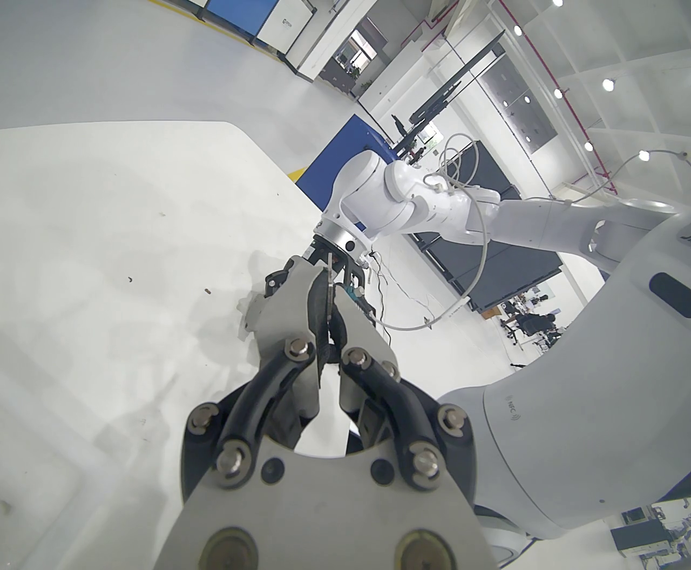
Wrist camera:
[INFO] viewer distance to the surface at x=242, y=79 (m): 2.92
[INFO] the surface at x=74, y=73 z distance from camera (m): 1.22
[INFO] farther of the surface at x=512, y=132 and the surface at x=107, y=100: surface at x=512, y=132
